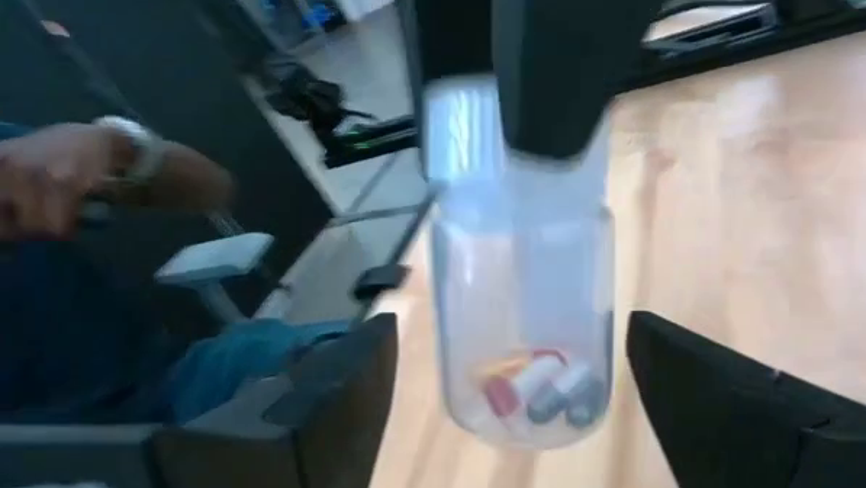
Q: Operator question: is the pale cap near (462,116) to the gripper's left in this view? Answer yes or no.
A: Yes
